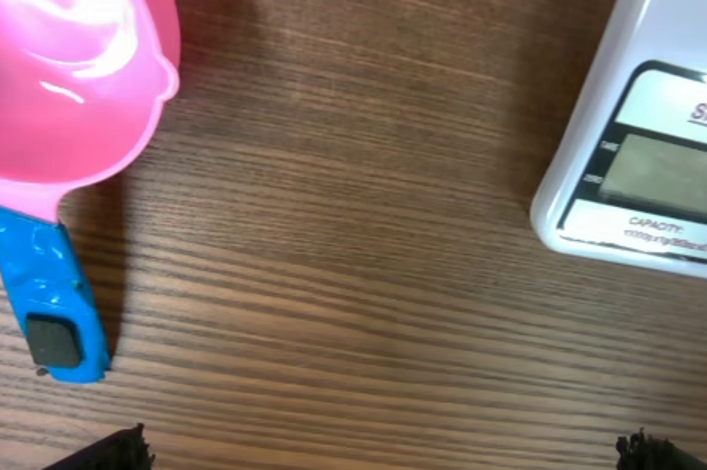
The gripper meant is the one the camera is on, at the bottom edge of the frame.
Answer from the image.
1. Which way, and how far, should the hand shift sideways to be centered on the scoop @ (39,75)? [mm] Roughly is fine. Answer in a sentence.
Laterally, the scoop @ (39,75) lies away from the gripper tips by 95 millimeters to the left.
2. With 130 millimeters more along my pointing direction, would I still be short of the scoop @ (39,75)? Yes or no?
no
